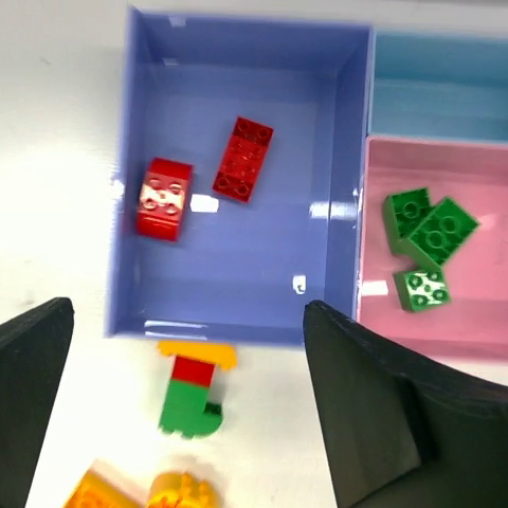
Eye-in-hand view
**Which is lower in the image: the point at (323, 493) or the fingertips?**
The point at (323, 493).

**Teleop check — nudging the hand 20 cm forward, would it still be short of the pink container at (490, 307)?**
No.

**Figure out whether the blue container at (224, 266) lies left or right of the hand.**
Right.

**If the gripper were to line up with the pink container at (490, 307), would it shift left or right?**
Right.

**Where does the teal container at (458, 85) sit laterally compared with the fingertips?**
Right by 21.9 cm.

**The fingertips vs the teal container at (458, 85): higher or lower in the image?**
Lower.

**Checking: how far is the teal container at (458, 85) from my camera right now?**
34.0 cm.

